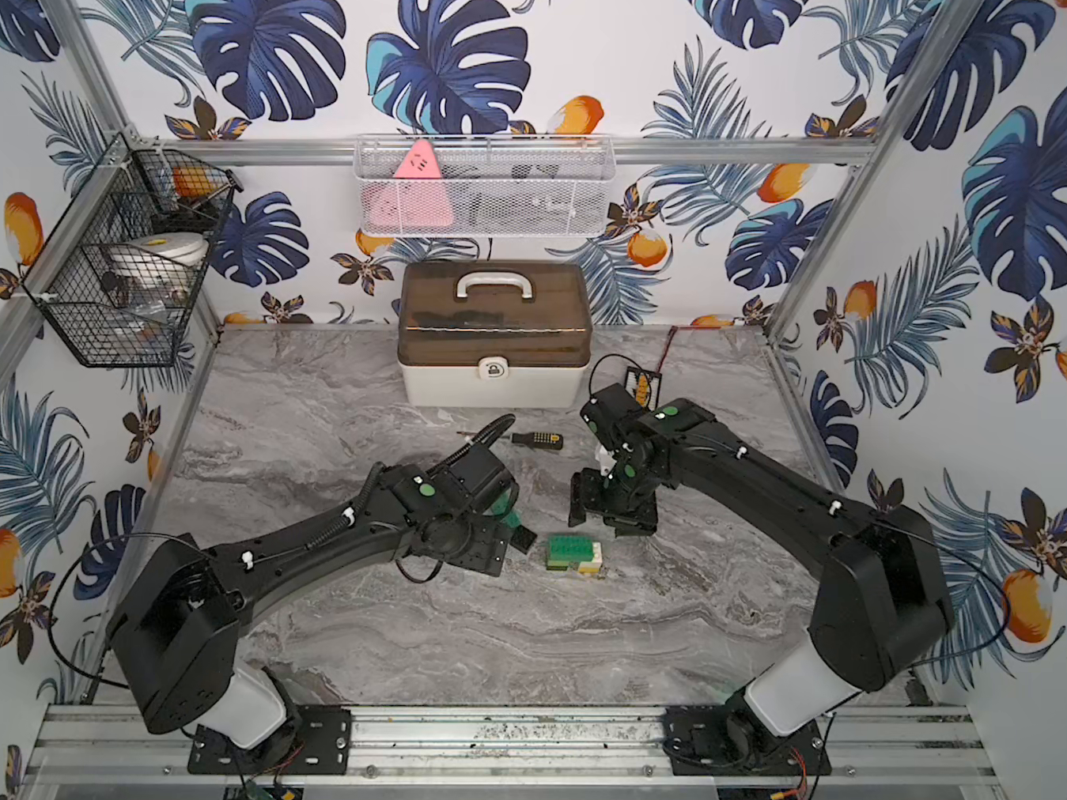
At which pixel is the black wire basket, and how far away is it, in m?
(124, 275), 0.821 m
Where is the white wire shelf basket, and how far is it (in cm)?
(489, 186), 95.4 cm
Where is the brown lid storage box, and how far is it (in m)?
(471, 334), 0.945 m
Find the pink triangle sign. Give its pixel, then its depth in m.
(416, 190), 0.946 m
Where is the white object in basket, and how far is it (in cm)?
(172, 252), 81.9 cm
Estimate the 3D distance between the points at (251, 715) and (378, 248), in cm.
80.6
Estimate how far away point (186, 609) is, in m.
0.491
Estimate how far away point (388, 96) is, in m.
0.898
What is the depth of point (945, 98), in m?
0.834
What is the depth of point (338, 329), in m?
1.239
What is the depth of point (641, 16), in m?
0.813
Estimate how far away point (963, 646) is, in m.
0.795
